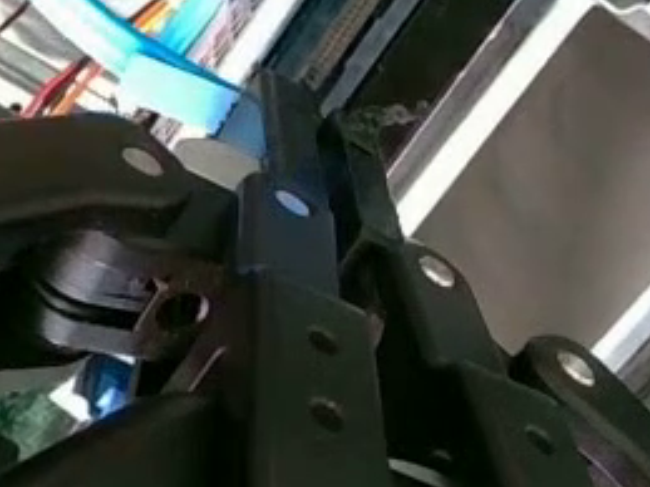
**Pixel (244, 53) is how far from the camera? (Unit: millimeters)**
170 mm

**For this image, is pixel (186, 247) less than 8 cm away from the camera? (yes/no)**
no

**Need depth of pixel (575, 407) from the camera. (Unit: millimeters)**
114 mm

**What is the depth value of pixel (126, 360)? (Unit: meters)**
0.121 m

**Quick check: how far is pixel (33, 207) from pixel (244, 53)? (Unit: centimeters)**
8.2 cm

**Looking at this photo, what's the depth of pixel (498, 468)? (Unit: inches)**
3.6 in

